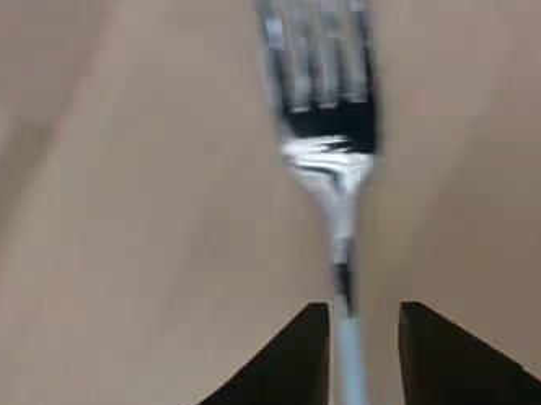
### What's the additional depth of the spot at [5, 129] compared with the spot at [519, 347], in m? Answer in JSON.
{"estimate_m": 0.021}

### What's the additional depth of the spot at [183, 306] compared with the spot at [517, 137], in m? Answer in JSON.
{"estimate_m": 0.021}

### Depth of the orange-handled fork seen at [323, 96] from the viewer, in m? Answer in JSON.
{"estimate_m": 0.134}

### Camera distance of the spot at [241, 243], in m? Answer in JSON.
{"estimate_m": 0.144}

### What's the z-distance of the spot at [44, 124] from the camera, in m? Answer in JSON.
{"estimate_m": 0.151}

